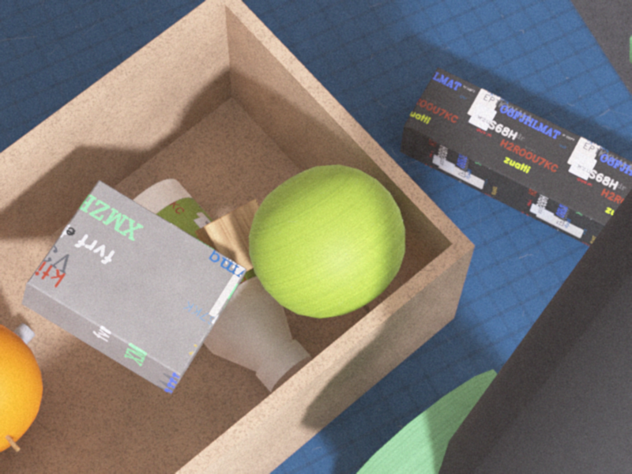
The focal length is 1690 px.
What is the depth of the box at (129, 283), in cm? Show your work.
Actual size ≈ 9.2 cm
Opposite edges: (57, 240), (210, 332)
Size in the image = √((210 − 57)² + (332 − 240)²) = 179 px
Depth = focal length × actual size / size in the image = 1690 × 9.2 / 179 = 86.9 cm
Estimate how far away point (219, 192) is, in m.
1.01
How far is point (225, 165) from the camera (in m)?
1.01
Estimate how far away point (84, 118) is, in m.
0.91
